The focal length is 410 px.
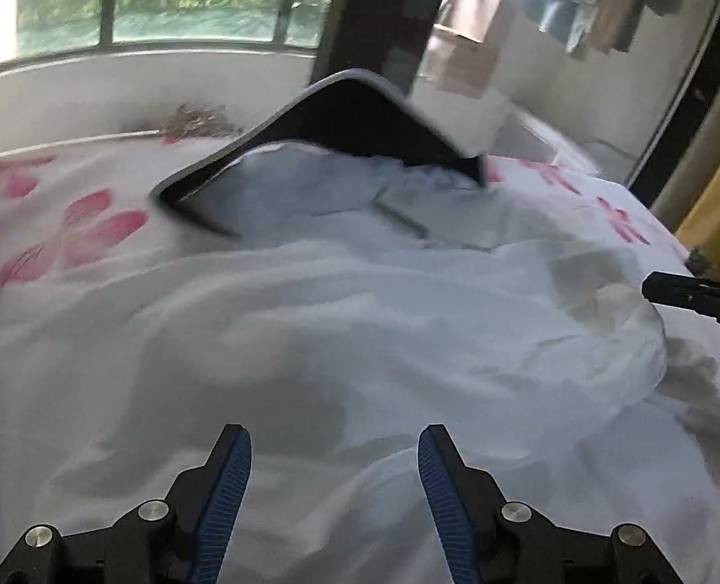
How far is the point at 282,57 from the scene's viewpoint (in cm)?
146.5

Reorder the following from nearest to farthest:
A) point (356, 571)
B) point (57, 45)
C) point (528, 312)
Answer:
point (356, 571) → point (528, 312) → point (57, 45)

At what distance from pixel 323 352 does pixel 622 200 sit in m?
0.589

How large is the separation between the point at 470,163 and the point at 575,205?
0.682ft

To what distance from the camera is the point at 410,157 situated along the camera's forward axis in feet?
1.108

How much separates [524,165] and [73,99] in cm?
157.2

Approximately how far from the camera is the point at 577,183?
0.523 meters

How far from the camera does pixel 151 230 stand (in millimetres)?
223

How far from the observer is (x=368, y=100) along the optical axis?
0.267 metres

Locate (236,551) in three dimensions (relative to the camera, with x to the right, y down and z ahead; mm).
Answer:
(-43, 93, 120)

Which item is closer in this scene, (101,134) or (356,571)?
(356,571)

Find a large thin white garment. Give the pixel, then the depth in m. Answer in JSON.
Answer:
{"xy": [340, 318], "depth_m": 0.218}

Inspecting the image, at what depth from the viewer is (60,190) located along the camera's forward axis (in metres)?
0.224

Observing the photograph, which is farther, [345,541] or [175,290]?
[175,290]

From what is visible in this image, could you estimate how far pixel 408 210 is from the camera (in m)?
0.303

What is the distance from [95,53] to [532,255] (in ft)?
5.465

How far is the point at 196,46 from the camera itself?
1.314 meters

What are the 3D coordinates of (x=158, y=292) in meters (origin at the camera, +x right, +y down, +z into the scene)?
(-0.103, -0.001, 0.193)
